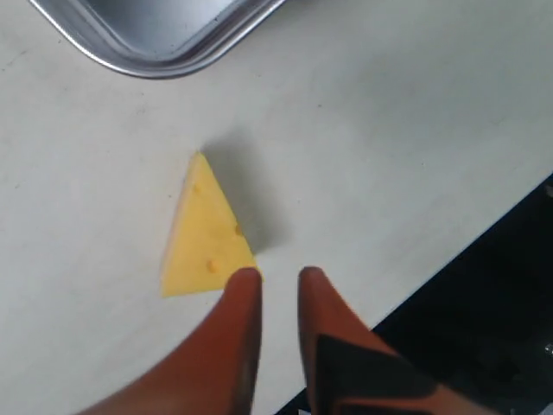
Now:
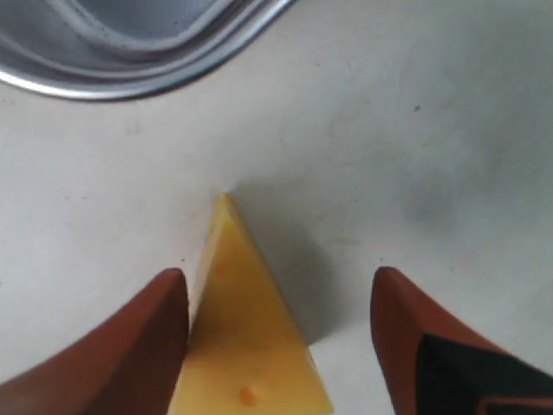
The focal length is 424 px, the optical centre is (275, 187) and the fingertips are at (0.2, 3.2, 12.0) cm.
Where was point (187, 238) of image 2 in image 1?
[172, 181]
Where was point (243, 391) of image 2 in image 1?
[209, 262]
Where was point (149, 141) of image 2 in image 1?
[152, 119]
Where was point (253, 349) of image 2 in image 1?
[215, 237]
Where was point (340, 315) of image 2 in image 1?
[272, 237]
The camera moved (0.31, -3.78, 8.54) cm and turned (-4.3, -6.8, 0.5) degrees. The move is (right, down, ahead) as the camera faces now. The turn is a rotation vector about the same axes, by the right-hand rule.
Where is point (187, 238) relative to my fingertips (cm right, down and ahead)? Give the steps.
Match in image 1: (172, 181)
Lens distortion: small
With the camera's turn undone = (172, 181) rotated by (4.3, 6.8, -0.5) degrees = (224, 150)
Shift in y = 150 - 238 = -88 px
Pixels from centre = 150 - 187 = -37 px
Depth = (focal length × move down - pixels from centre × move ahead) / shift = (424 × (-3.78) - (-37) × 8.54) / (-88) = (-1602.72 - (-315.98)) / (-88) = -1286.74 / (-88) = 14.6 cm
Right of the camera = (x - centre x) × depth / focal length = (187 - 275) × 14.6 / 424 = -3.0 cm
Down from the camera = (y - centre y) × depth / focal length = (238 - 187) × 14.6 / 424 = 1.8 cm
From the fingertips = (right, down, depth) - fingertips = (-3.0, 1.8, 14.6) - (0.2, 3.2, 12.0) = (-3.2, -1.4, 2.6) cm
Is that point where the fingertips would close? no
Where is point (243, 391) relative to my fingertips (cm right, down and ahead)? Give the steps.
Match in image 1: (209, 262)
Lens distortion: small
With the camera's turn undone = (209, 262) rotated by (4.3, 6.8, -0.5) degrees = (261, 229)
Shift in y = 229 - 391 = -162 px
Pixels from centre = 229 - 187 = 42 px
Depth = (focal length × move down - pixels from centre × move ahead) / shift = (424 × (-3.78) - 42 × 8.54) / (-162) = (-1602.72 - 358.68) / (-162) = -1961.4 / (-162) = 12.1 cm
Right of the camera = (x - centre x) × depth / focal length = (243 - 275) × 12.1 / 424 = -0.9 cm
Down from the camera = (y - centre y) × depth / focal length = (391 - 187) × 12.1 / 424 = 5.8 cm
From the fingertips = (right, down, depth) - fingertips = (-0.9, 5.8, 12.1) - (0.2, 3.2, 12.0) = (-1.1, 2.6, 0.1) cm
Is that point where the fingertips would close? no
